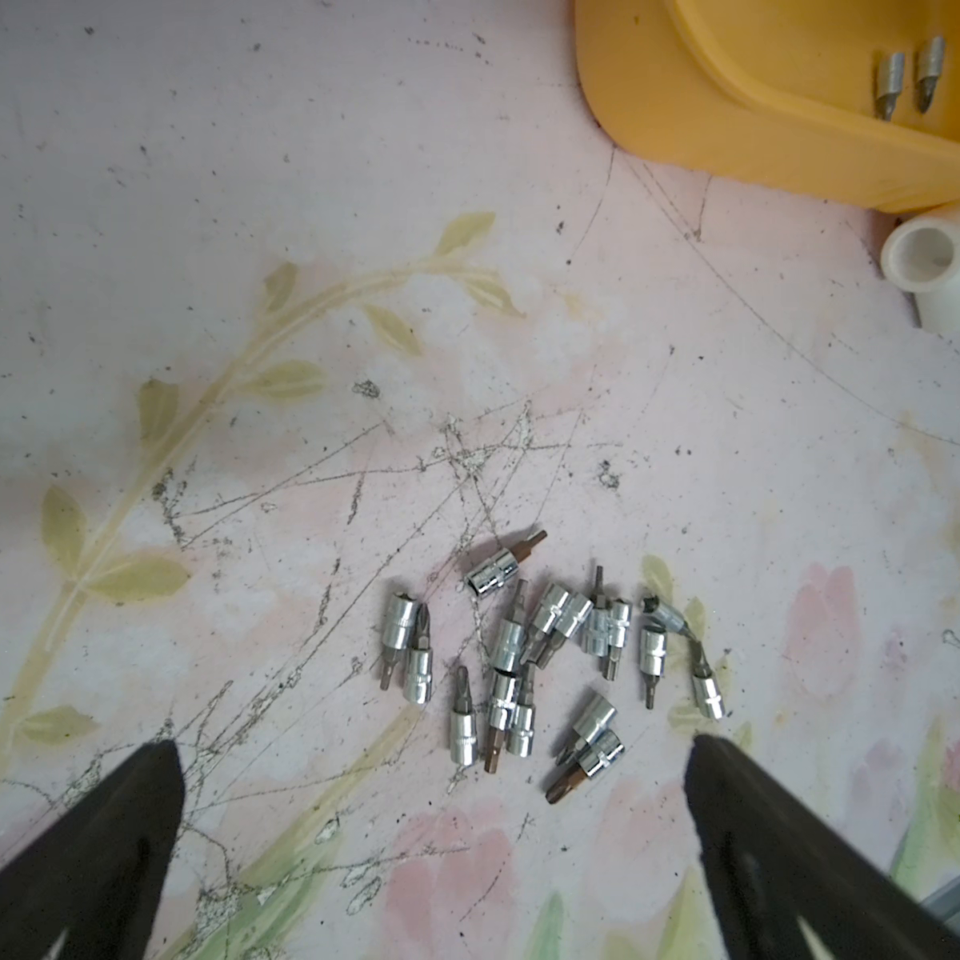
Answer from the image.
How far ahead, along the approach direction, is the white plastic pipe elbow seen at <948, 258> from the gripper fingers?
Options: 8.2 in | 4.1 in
8.2 in
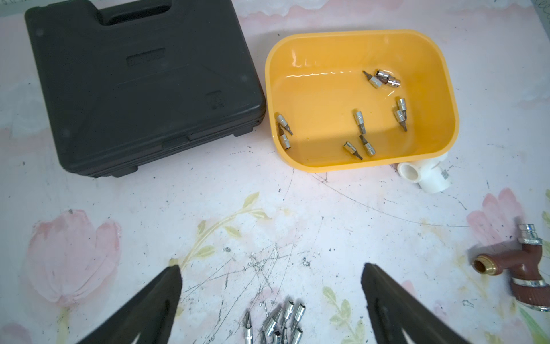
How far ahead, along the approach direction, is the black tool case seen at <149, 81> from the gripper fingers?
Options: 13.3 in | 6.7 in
6.7 in
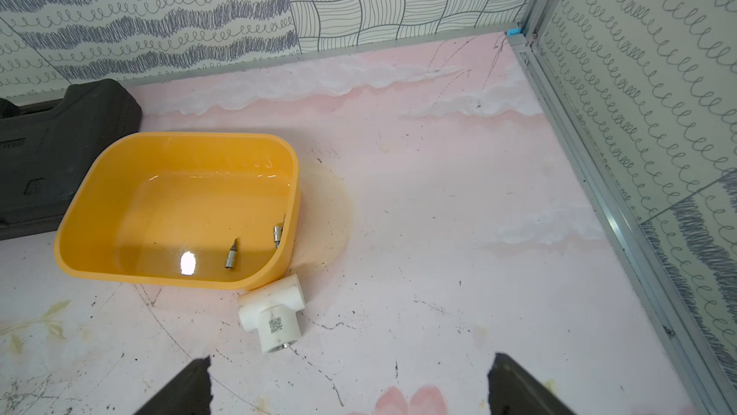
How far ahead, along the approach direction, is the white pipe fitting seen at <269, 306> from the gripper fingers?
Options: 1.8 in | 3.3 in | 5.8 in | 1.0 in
5.8 in
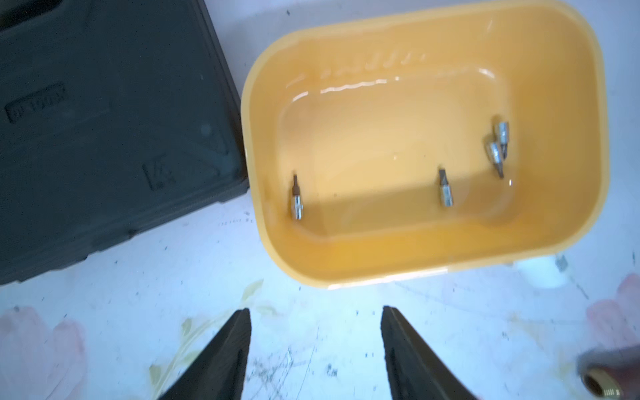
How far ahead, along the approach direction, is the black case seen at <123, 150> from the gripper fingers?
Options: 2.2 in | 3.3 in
3.3 in
